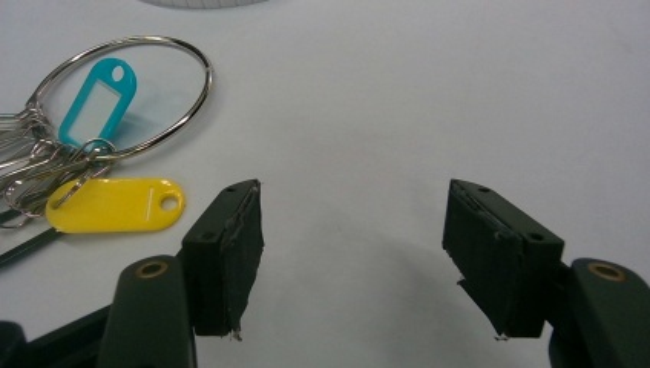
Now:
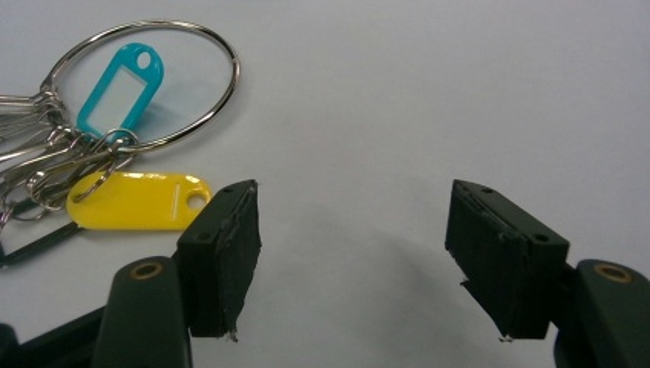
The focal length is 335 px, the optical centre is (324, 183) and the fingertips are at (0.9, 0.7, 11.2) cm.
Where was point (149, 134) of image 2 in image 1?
[127, 142]
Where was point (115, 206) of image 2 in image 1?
[91, 210]
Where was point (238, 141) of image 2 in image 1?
[211, 145]
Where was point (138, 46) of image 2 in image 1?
[112, 61]
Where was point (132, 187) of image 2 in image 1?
[107, 192]
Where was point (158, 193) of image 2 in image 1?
[132, 197]
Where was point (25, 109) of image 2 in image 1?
[11, 126]
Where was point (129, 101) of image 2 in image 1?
[106, 113]
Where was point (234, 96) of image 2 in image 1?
[207, 102]
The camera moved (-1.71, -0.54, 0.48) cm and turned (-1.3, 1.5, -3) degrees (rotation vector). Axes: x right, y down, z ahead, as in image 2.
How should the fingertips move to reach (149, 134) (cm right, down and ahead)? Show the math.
Same point in image 1: (127, 142)
Lens distortion: small
With the camera's turn undone = (127, 142) rotated by (1.3, -1.5, 3) degrees = (117, 123)
Disparity in x = 117 - 149 = -32 px
Pixels from centre = 117 - 324 = -207 px
Depth = (focal length * move right - pixels from centre * move ahead) / disparity = (335 * (-1.71) - (-207) * 0.48) / (-32) = (-572.85 - (-99.36)) / (-32) = -473.49 / (-32) = 14.8 cm
Right of the camera = (x - centre x) * depth / focal length = (149 - 324) * 14.8 / 335 = -7.7 cm
Down from the camera = (y - centre y) * depth / focal length = (134 - 183) * 14.8 / 335 = -2.2 cm
Offset = (right, down, depth) - fingertips = (-7.7, -2.2, 14.8) - (0.9, 0.7, 11.2) = (-8.6, -2.9, 3.6) cm
Between the fingers? no
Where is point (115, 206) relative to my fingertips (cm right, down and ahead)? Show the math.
Same point in image 1: (91, 210)
Lens distortion: small
With the camera's turn undone = (91, 210) rotated by (1.3, -1.5, 3) degrees = (77, 190)
Disparity in x = 77 - 115 = -38 px
Pixels from centre = 77 - 324 = -247 px
Depth = (focal length * move right - pixels from centre * move ahead) / disparity = (335 * (-1.71) - (-247) * 0.48) / (-38) = (-572.85 - (-118.56)) / (-38) = -454.29 / (-38) = 12.0 cm
Right of the camera = (x - centre x) * depth / focal length = (115 - 324) * 12.0 / 335 = -7.5 cm
Down from the camera = (y - centre y) * depth / focal length = (206 - 183) * 12.0 / 335 = 0.8 cm
Offset = (right, down, depth) - fingertips = (-7.5, 0.8, 12.0) - (0.9, 0.7, 11.2) = (-8.4, 0.1, 0.8) cm
Between the fingers? no
